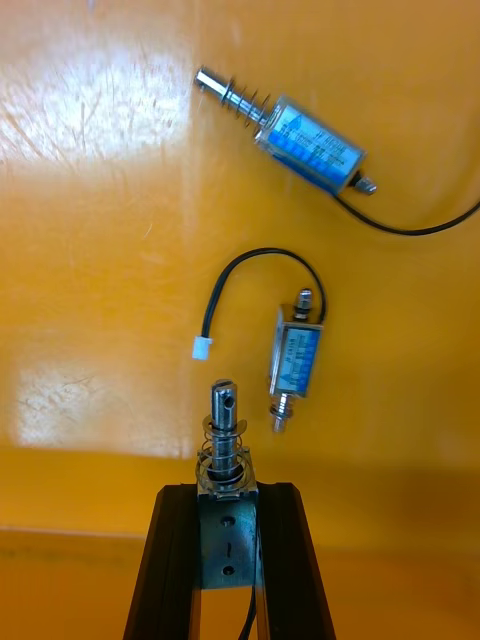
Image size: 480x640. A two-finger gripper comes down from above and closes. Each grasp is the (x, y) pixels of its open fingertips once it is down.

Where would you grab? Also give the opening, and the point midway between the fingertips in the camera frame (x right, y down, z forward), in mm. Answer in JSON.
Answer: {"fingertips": [[240, 181], [309, 67]], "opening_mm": 38, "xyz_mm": [13, -56, 119]}

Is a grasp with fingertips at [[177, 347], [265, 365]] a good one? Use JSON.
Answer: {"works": false, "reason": "finger_hits_object"}

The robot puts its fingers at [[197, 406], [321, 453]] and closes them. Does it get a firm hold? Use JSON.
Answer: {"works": false, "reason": "slips"}

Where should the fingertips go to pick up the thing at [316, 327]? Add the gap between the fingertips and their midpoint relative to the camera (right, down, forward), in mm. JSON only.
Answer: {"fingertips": [[241, 352], [334, 364]], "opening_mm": 36, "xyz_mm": [22, 18, 148]}

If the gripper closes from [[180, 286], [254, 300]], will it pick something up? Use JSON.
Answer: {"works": false, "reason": "misses"}

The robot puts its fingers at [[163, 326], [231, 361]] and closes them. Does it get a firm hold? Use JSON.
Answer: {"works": true}

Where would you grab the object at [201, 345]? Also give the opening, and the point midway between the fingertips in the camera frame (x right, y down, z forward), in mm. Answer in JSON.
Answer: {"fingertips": [[176, 325], [234, 341]], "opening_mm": 22, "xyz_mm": [-9, 8, 146]}

